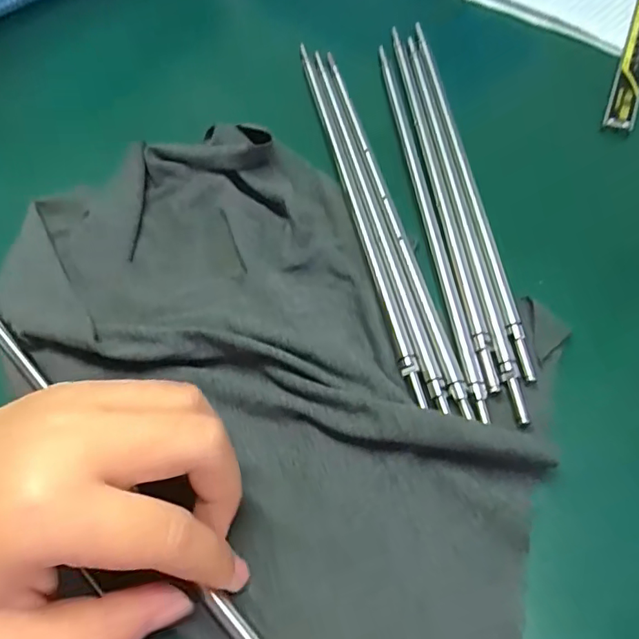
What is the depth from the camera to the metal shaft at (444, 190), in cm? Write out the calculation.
Opposite edges: (391, 36), (499, 389)
Actual span across the line of sight ≈ 20.5 cm
Apparent span = sqrt((499 - 391)^2 + (389 - 36)^2) = 369 px
Focal length ≈ 510 px
Distance = focal length * actual span / apparent span = 510 * 20.5 / 369 = 28.3 cm
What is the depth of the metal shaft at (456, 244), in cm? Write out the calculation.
Opposite edges: (409, 36), (527, 425)
Actual span across the line of sight ≈ 21.8 cm
Apparent span = sqrt((527 - 409)^2 + (425 - 36)^2) = 407 px
Distance = focal length * actual span / apparent span = 510 * 21.8 / 407 = 27.3 cm
